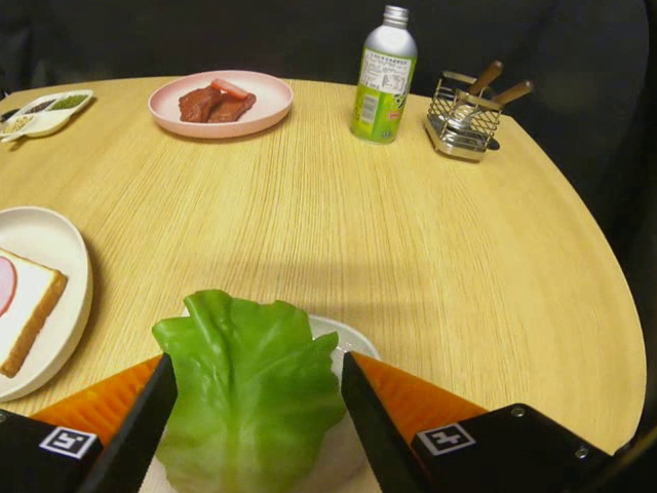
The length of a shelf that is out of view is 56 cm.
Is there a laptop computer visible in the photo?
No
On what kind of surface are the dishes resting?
A light wood-grain table
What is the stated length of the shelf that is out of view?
56 cm
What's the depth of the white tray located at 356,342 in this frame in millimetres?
203
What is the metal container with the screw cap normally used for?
Holding a drink
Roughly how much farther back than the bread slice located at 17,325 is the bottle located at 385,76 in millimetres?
166
